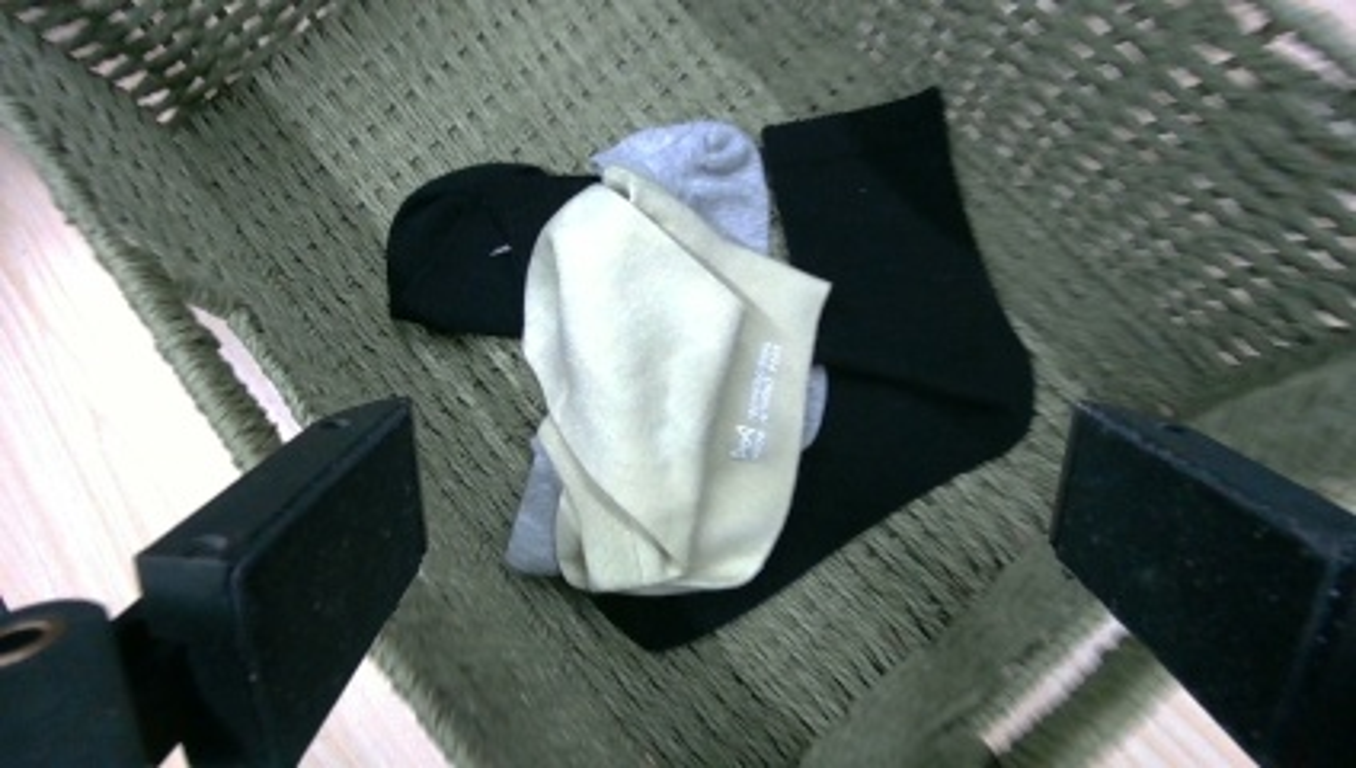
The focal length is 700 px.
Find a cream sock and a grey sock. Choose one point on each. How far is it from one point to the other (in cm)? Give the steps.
Cream sock: pixel (673, 398), depth ≈ 23.1 cm
Grey sock: pixel (689, 158), depth ≈ 26.9 cm
Gap in the image plane ≈ 9.2 cm
Depth gap = 26.9 - 23.1 = 3.8 cm
Straight-line distance = √(gap in the image plane² + depth gap²) = √(9.2² + 3.8²) = 10.0 cm
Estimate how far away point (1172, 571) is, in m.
0.076
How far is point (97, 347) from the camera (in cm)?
29.7
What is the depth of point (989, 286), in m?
0.267
